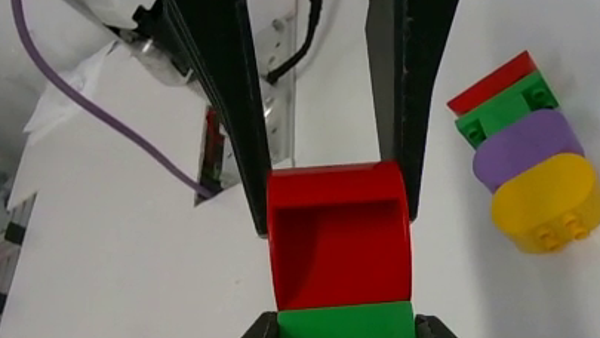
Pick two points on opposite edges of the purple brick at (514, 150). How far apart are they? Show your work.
Actual size: about 6.2 cm
Edge pixels: (472, 168), (569, 128)
Size in the image = sqrt((569 - 472)^2 + (168 - 128)^2) = 105 px
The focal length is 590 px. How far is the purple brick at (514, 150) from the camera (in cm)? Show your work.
Depth = focal length * actual size / size in the image = 590 * 6.2 / 105 = 34.8 cm
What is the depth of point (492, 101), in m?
0.38
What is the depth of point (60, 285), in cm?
71.4
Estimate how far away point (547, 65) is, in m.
0.41
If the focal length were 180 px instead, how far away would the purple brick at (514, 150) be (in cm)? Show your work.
Depth = focal length * actual size / size in the image = 180 * 6.2 / 105 = 10.6 cm
